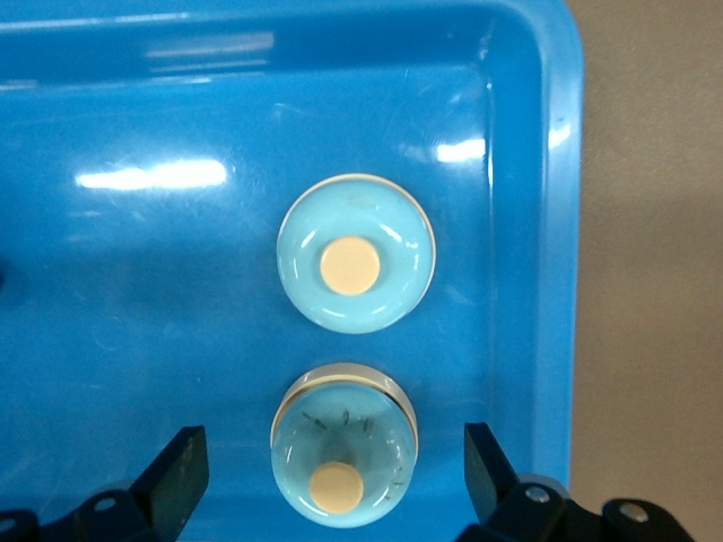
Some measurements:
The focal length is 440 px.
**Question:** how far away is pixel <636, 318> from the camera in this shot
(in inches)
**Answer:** 7.3 inches

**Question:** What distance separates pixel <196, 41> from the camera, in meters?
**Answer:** 0.159 meters

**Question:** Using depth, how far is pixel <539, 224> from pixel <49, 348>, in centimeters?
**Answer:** 22.0 centimeters

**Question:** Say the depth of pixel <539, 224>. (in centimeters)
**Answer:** 15.2 centimeters

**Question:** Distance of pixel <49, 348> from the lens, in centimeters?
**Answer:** 20.1 centimeters

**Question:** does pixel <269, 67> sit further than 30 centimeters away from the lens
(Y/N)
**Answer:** N

